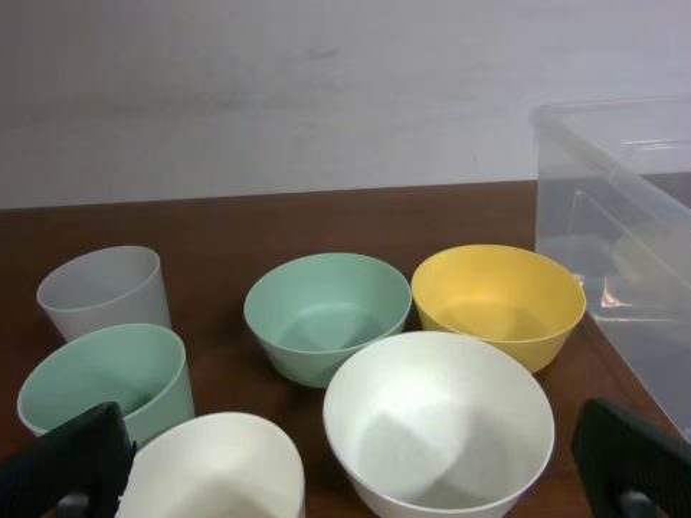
Which sideways direction should the gripper take to stay clear of the yellow bowl at pixel (x=497, y=295)?
left

Which side of the frame should the white cup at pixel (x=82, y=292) be slid toward to align with the gripper?
right

The gripper should line up with the teal bowl at pixel (x=331, y=301); which way should it move sideways?
left

